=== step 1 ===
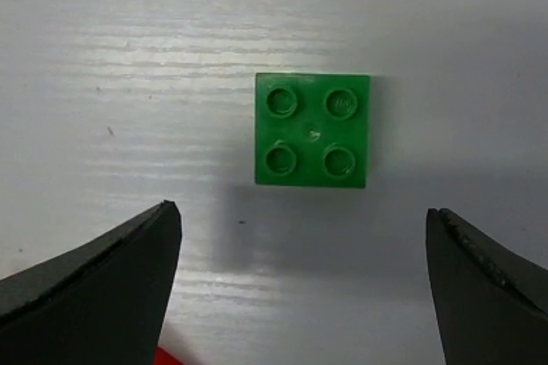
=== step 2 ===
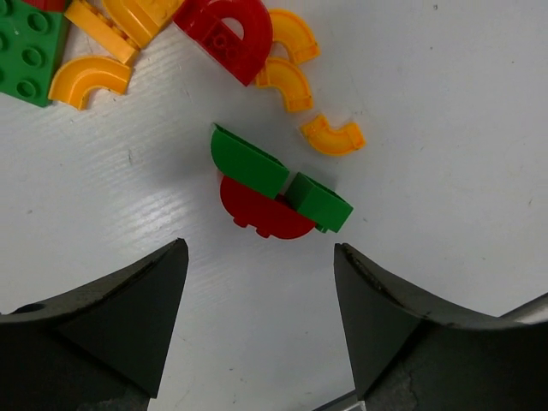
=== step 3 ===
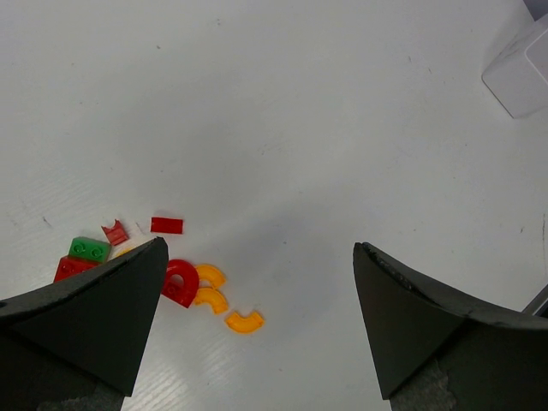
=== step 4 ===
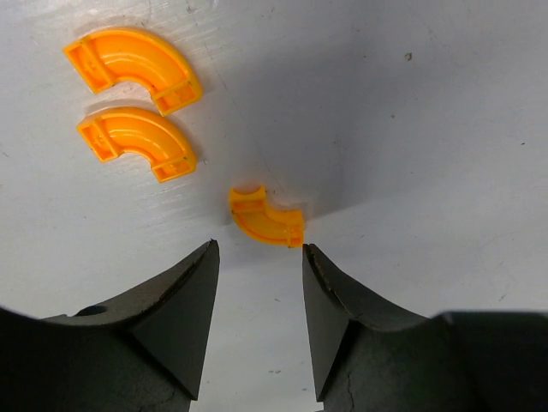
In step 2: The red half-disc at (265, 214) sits 46 millimetres from the gripper's fingertips.
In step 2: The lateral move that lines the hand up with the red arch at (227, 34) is 18 millimetres left.
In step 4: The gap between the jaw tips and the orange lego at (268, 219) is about 14 millimetres.
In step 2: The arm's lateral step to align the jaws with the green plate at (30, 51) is 110 millimetres left.
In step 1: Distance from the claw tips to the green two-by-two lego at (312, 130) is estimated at 25 millimetres.
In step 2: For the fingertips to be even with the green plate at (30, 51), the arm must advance 74 millimetres.
